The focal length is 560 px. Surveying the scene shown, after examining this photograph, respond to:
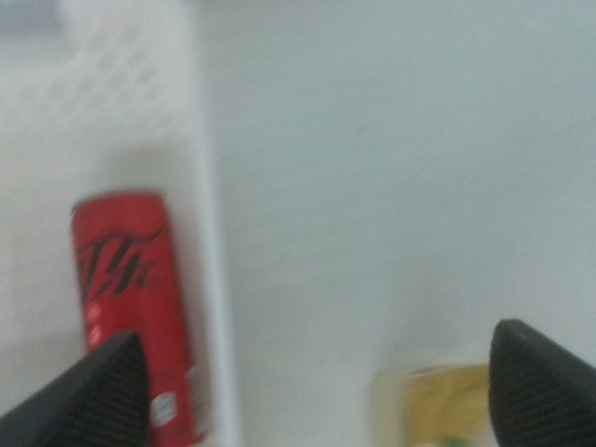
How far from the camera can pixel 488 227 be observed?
36.7 cm

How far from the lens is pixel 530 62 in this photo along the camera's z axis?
391 millimetres

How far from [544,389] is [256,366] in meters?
0.267

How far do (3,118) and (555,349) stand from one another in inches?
11.81

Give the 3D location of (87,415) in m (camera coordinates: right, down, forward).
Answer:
(-0.033, 0.030, 0.089)

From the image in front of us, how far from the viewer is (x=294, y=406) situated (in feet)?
1.125

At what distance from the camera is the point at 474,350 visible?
0.351 m

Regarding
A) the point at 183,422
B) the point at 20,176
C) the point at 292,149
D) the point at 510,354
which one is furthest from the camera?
the point at 292,149

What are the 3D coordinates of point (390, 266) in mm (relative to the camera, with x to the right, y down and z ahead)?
(60, 28, 362)

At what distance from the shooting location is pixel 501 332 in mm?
113

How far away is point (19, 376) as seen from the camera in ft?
1.065

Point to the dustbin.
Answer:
(206, 186)

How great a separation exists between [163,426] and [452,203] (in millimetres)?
224

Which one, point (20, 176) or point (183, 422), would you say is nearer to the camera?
point (183, 422)

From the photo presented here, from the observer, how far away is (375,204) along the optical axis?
37.1 centimetres

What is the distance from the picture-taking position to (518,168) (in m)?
0.375

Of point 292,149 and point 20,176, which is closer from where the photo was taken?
point 20,176

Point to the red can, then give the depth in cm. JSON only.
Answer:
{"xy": [132, 309], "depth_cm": 27.2}

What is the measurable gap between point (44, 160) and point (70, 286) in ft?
0.247
